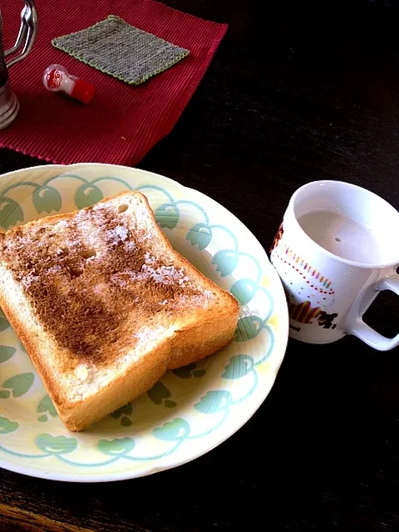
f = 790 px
Query: Depth check: is point column 218, row 159 in front of the woven green coaster from the camera's point of view?
Result: Yep.
Query: which one closer to camera, point column 312, row 149 or point column 223, row 422?
Result: Point column 223, row 422.
Query: Depth reading at point column 135, row 315?
Result: 55.2 centimetres.
